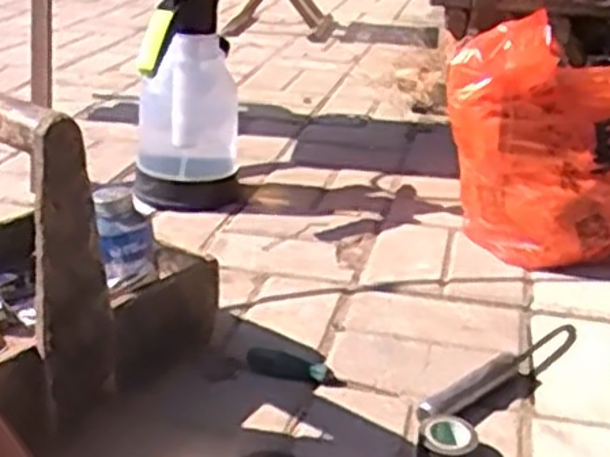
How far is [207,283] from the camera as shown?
0.85m

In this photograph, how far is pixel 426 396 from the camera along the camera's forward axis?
80.3 centimetres

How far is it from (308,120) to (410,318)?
699 millimetres

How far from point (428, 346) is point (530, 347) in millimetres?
109

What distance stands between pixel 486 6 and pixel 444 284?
0.77 metres

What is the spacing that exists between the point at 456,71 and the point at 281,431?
0.51 m

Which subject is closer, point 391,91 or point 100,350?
point 100,350

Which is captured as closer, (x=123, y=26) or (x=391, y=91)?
(x=391, y=91)

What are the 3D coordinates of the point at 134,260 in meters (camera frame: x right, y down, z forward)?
(-0.153, 0.028, 0.790)

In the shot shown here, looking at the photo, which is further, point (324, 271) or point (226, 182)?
point (226, 182)

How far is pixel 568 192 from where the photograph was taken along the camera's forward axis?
1.03 metres

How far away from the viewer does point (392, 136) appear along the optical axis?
1548 mm

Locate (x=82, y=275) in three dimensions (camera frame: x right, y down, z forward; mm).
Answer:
(-176, 37, 700)

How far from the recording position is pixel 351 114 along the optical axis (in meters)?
1.68

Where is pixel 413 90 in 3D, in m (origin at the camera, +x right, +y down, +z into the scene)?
(0.219, -0.280, 1.759)

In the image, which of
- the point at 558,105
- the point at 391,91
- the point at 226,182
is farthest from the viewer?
the point at 391,91

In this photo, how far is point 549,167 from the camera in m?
1.03

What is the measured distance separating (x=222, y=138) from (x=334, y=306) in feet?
1.25

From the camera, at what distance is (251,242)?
1.11m

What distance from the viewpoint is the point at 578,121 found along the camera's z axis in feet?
3.42

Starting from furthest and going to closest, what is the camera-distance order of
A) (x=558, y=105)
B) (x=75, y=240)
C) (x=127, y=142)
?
(x=127, y=142)
(x=558, y=105)
(x=75, y=240)

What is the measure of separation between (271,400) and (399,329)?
0.19m

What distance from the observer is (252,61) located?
216.8 cm
